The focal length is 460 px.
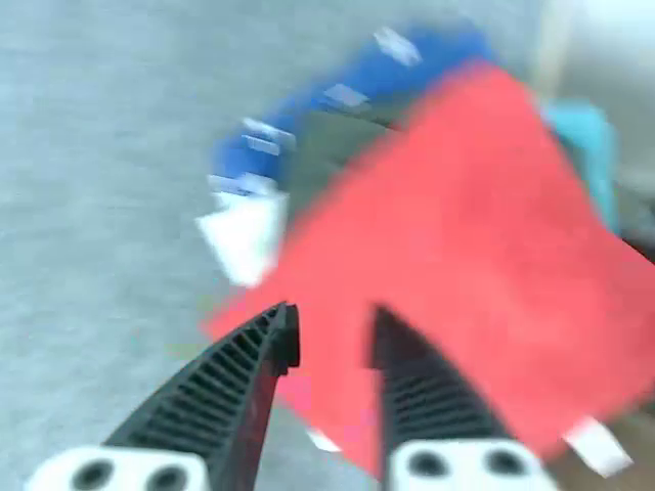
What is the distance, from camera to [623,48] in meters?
0.274

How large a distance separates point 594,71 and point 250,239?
22.5 centimetres

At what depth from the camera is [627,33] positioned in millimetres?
273

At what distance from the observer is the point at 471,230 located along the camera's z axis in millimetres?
221

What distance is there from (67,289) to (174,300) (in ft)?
0.229

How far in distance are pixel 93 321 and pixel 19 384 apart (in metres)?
0.065

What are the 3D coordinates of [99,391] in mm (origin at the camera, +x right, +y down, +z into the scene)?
(-140, 97, 296)

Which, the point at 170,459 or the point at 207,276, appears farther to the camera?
the point at 207,276

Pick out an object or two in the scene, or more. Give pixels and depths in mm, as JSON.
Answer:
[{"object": "red shirt", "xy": [461, 235], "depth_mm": 221}]

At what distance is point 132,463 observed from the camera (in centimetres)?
7.1

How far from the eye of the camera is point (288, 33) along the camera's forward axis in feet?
0.921

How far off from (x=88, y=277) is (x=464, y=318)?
0.744 feet

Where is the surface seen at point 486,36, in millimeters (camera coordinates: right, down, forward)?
(96, -117, 271)

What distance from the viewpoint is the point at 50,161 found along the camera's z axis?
29.2cm

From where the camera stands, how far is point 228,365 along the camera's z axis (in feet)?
0.339

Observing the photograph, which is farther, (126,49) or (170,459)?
(126,49)

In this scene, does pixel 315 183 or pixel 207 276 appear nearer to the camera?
pixel 315 183

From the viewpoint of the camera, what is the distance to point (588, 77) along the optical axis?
277mm
